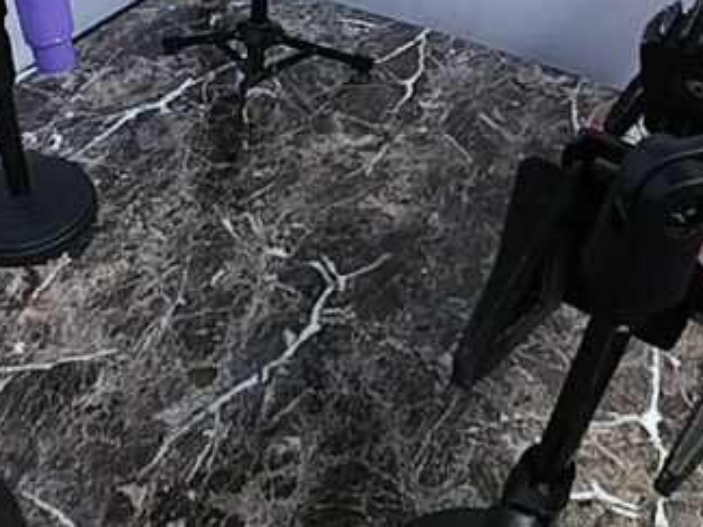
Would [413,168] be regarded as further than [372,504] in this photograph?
Yes

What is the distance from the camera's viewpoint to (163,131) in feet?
1.948

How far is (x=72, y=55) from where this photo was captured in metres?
0.412

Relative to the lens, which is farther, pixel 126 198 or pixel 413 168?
pixel 413 168

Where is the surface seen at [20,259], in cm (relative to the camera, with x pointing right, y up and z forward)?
(-22.1, 0.1, 46.6)

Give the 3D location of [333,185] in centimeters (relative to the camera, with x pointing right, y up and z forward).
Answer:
(-1.4, 5.9, 56.3)

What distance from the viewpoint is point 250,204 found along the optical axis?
538 mm

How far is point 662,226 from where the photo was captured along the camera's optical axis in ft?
0.504

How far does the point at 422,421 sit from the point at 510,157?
284 millimetres

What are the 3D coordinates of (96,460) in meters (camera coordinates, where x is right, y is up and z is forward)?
(-0.138, -0.106, 0.376)

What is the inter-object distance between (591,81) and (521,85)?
0.087 m

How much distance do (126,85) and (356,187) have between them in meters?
0.244

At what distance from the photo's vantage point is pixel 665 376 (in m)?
0.451

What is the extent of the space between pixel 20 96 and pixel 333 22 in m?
0.335

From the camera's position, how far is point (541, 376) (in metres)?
0.445

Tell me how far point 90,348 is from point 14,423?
0.068 metres

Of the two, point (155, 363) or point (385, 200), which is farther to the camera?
point (385, 200)

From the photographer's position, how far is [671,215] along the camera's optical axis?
0.153 m

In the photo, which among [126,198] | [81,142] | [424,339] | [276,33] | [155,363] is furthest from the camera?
[276,33]

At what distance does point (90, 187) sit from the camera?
20.22 inches

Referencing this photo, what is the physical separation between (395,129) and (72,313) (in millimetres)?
316

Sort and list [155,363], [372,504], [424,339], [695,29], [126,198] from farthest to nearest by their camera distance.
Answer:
[126,198] → [424,339] → [155,363] → [372,504] → [695,29]

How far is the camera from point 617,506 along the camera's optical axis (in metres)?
0.381
